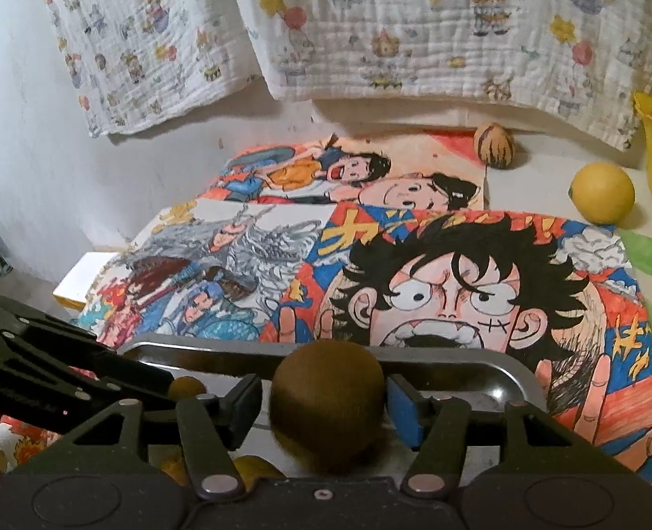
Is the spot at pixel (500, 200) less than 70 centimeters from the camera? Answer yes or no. Yes.
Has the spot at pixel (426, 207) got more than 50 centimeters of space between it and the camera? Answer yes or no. No.
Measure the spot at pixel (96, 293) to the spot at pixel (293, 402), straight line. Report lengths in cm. 32.7
